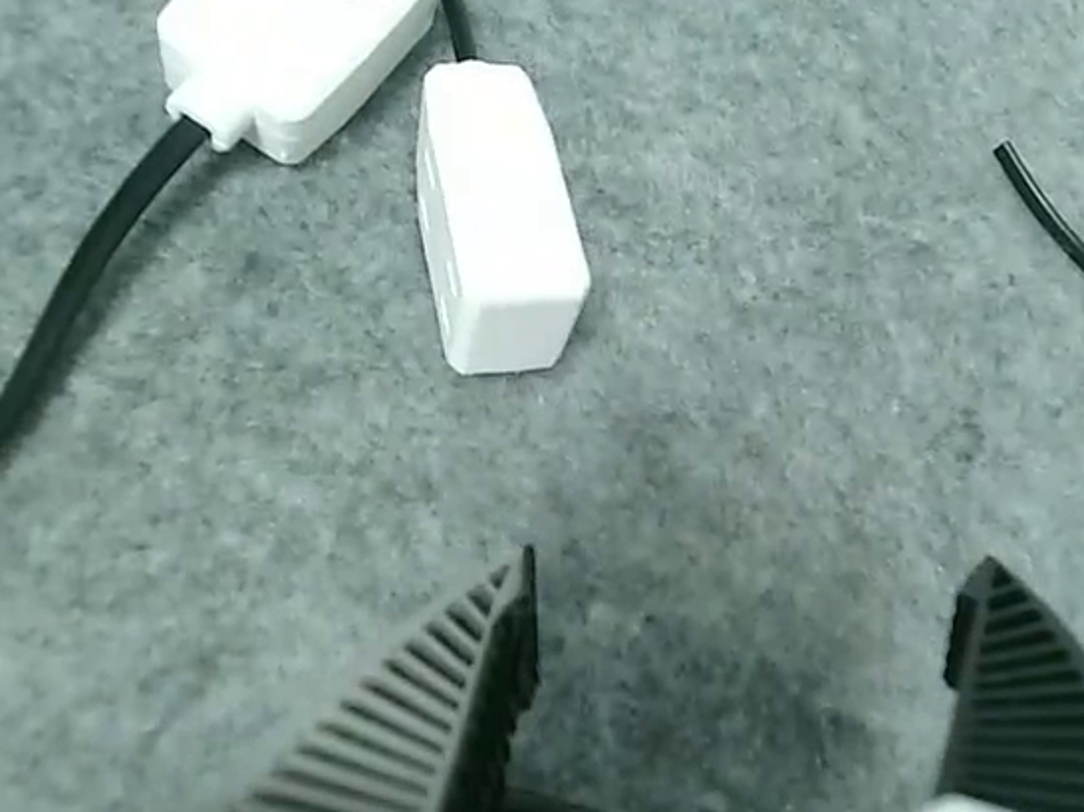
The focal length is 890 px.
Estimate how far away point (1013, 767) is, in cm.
8.1
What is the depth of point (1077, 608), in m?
0.211
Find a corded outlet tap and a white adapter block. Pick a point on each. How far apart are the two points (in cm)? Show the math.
Corded outlet tap: at (296, 24), depth ≈ 15.4 cm
White adapter block: at (499, 223), depth ≈ 14.4 cm
Difference in the image plane ≈ 5.1 cm
Depth difference = 15.4 - 14.4 = 1.0 cm
Total distance = sqrt(difference in the image plane^2 + depth difference^2) = sqrt(5.1^2 + 1.0^2) = 5.2 cm
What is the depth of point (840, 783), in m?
0.172
